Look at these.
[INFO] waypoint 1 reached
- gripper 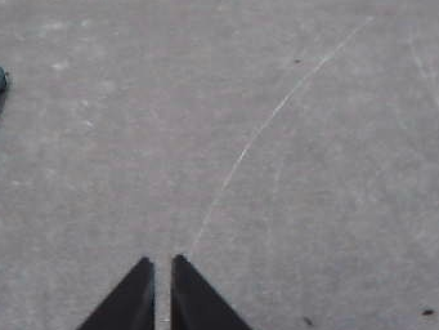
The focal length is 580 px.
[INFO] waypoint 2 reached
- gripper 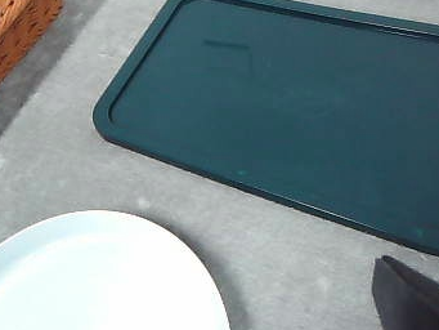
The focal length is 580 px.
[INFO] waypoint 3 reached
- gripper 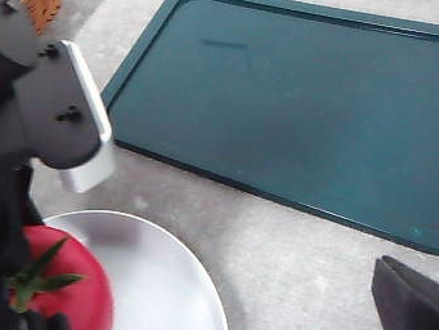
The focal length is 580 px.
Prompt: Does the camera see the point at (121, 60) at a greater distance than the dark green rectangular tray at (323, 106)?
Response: yes

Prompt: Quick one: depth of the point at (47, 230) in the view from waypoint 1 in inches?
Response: Somewhere near 11.7 inches.

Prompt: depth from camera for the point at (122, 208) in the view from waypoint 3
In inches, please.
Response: About 15.2 inches.

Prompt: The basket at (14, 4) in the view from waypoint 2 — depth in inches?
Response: Estimated at 16.6 inches.

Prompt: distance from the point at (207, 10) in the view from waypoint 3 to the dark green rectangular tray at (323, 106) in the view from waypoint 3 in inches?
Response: About 5.3 inches, straight-line.

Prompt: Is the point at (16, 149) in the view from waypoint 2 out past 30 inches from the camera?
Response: no

